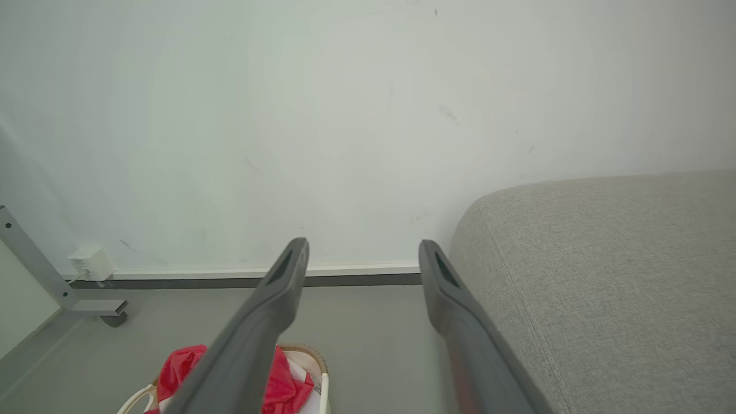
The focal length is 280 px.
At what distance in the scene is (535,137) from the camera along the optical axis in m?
0.53

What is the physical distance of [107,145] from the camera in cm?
63.4

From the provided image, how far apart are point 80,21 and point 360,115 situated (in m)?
0.57

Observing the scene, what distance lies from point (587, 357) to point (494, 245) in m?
0.17

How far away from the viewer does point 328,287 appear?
0.80 meters

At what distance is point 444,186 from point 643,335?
440 millimetres

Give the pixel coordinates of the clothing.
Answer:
[183,368]

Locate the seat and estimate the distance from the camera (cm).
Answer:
(603,276), 25.2 cm

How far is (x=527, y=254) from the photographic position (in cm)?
31.3

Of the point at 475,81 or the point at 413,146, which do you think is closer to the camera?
the point at 475,81

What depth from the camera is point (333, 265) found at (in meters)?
0.76

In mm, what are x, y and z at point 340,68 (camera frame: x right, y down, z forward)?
(-47, -290, 503)

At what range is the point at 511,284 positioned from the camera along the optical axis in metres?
0.30

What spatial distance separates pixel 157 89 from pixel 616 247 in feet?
2.61

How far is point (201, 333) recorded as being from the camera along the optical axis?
28.05 inches

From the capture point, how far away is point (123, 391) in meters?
0.60

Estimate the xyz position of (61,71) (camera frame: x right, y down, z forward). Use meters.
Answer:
(-0.649, -0.334, 0.552)

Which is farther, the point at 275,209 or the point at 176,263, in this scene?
the point at 176,263

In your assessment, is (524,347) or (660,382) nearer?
(660,382)
